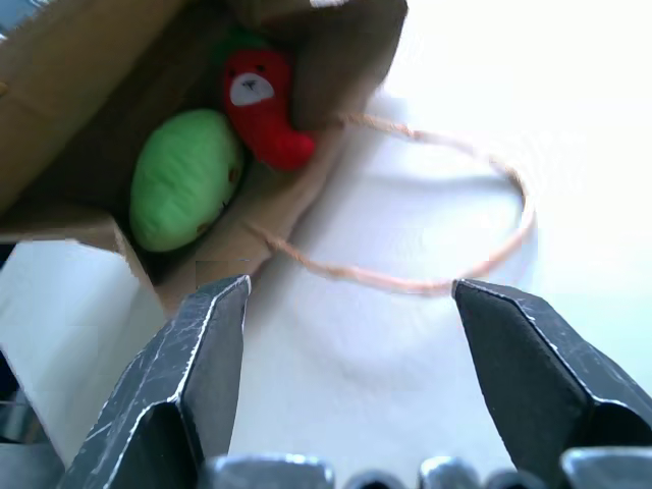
[request] Is it the surface at (x=265, y=252) or the surface at (x=174, y=362) that's farther from the camera? Use a full sentence.
[reply] Checking the surface at (x=265, y=252) against the surface at (x=174, y=362), the farther from the camera turns out to be the surface at (x=265, y=252).
[request] Is it the surface at (x=419, y=171) or the surface at (x=604, y=357) that's farther from the camera? Use a full sentence.
[reply] Checking the surface at (x=419, y=171) against the surface at (x=604, y=357), the farther from the camera turns out to be the surface at (x=419, y=171).
[request] Is it the surface at (x=232, y=322) or the surface at (x=374, y=367) that's farther from the camera? Use a full sentence.
[reply] Checking the surface at (x=232, y=322) against the surface at (x=374, y=367), the farther from the camera turns out to be the surface at (x=374, y=367).
[request] Distance of the surface at (x=419, y=171) relative to the surface at (x=374, y=367)? Use a full sentence.
[reply] A string stretched from the surface at (x=374, y=367) to the surface at (x=419, y=171) would measure 9.2 centimetres.
[request] Give the depth of the surface at (x=494, y=296) relative to the camera. Use a full sentence.
[reply] The photo places the surface at (x=494, y=296) at a depth of 8.4 centimetres.
